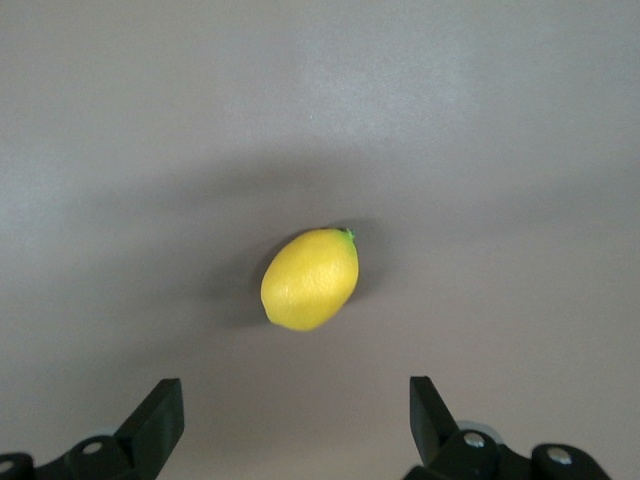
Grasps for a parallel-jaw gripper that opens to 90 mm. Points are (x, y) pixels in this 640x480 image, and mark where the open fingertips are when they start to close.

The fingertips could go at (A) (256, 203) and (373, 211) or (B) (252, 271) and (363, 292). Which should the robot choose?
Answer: B

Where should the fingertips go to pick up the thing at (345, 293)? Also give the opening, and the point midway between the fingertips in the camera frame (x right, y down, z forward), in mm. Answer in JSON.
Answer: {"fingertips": [[253, 272], [367, 280]], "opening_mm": 90, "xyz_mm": [-9, 28, 306]}

